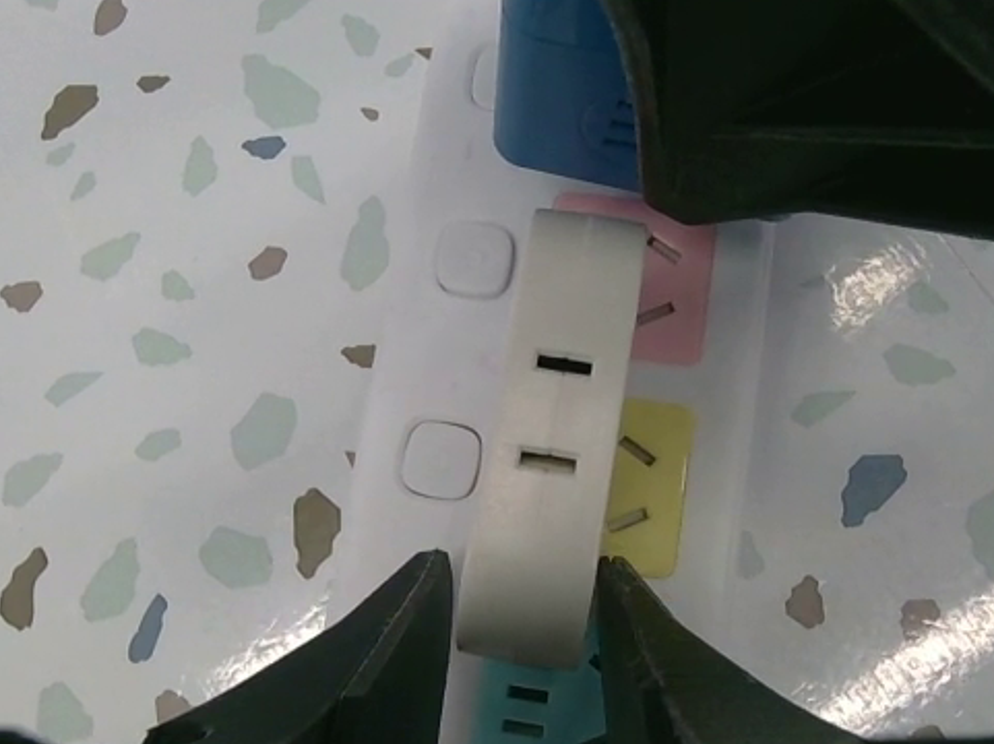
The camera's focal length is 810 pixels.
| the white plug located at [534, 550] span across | 15 millimetres |
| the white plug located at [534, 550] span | 60 millimetres |
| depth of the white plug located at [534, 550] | 101 millimetres |
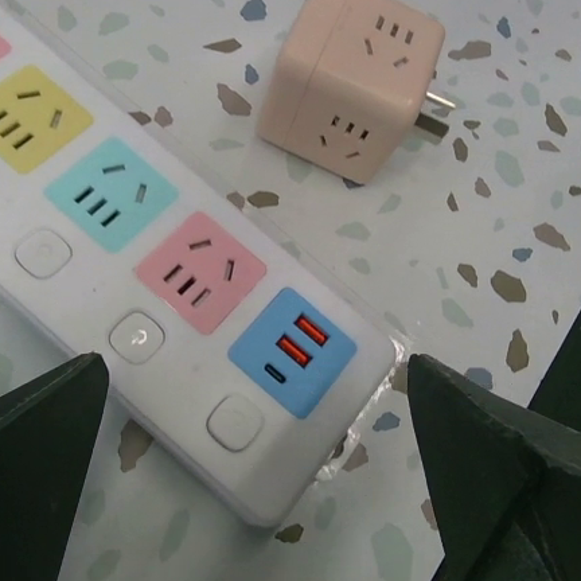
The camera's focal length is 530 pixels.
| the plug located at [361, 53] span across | 59 millimetres |
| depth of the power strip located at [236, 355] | 173 millimetres |
